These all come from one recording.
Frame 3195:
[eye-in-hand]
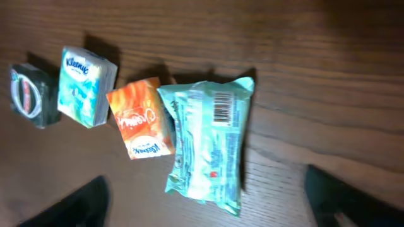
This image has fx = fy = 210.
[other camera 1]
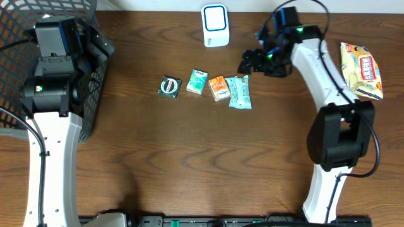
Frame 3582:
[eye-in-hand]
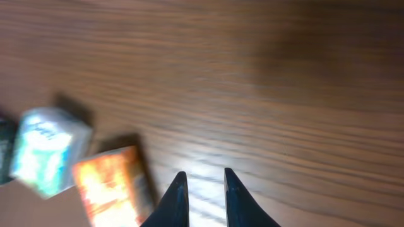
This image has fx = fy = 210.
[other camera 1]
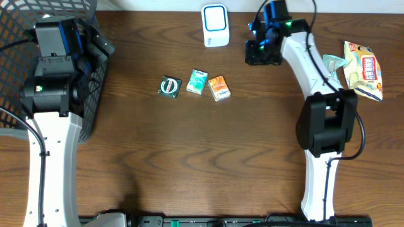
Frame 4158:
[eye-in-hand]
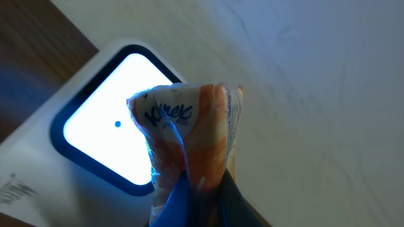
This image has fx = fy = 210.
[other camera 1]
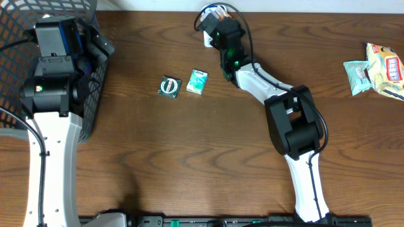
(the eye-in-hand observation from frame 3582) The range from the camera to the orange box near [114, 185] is 175 mm.
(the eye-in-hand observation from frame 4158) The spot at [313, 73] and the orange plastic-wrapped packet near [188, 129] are 148 mm apart.
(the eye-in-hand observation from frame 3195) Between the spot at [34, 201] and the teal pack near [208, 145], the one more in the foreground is the teal pack near [208, 145].
